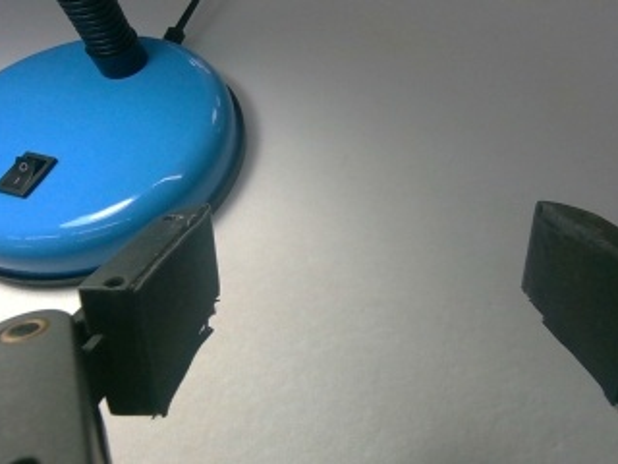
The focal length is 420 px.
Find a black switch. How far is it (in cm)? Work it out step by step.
Location: (26, 174)
Edges: (8, 194), (40, 155)
Apparent span = √((40 − 8)² + (194 − 155)²) = 50 px
Real span ≈ 2.0 cm
Depth = focal length × real span / apparent span = 420 × 2.0 / 50 = 16.8 cm
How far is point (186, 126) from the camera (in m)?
0.185
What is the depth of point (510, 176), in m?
0.195
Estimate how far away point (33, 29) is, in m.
0.267
